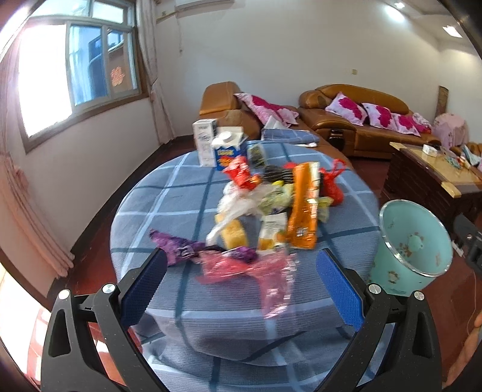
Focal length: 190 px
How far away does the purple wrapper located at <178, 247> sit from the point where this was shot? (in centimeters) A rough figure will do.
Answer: Approx. 24 cm.
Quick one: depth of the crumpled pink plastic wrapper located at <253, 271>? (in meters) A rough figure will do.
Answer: Approx. 0.19 m.
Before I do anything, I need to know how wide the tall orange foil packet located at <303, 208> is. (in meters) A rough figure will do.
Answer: Approx. 0.04 m.
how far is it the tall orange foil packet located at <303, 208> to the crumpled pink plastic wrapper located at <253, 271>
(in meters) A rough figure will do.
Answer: Approx. 0.14 m.
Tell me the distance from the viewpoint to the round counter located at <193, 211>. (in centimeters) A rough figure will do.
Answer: Approx. 36 cm.
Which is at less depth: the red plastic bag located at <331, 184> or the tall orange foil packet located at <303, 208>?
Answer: The tall orange foil packet.
